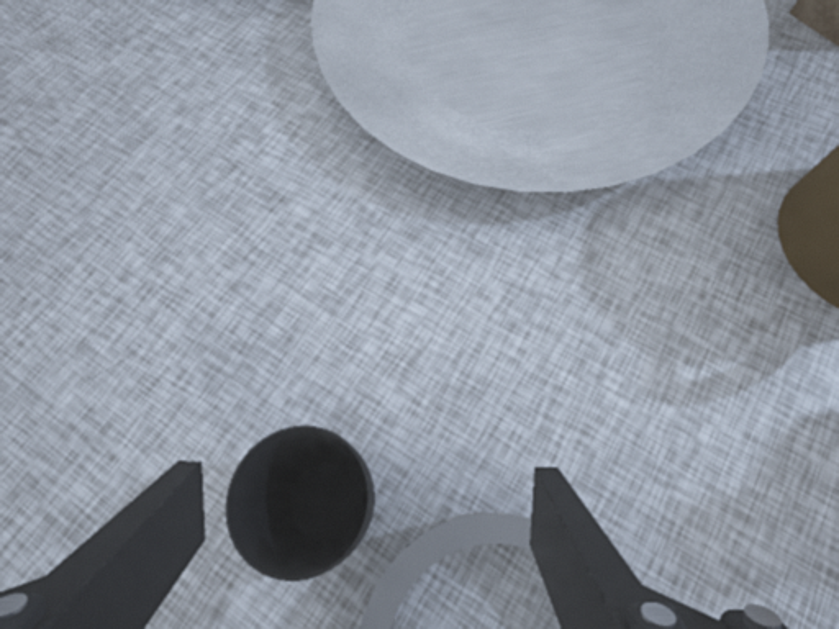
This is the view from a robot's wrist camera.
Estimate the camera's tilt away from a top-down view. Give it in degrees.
21
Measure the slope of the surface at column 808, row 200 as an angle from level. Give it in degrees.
90
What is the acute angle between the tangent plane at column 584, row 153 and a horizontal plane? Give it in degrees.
23
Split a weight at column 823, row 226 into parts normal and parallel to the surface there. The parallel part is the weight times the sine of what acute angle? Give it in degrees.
90
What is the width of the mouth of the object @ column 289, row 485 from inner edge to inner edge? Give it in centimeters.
4.6
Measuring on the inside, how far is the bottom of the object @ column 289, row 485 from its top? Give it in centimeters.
4.5
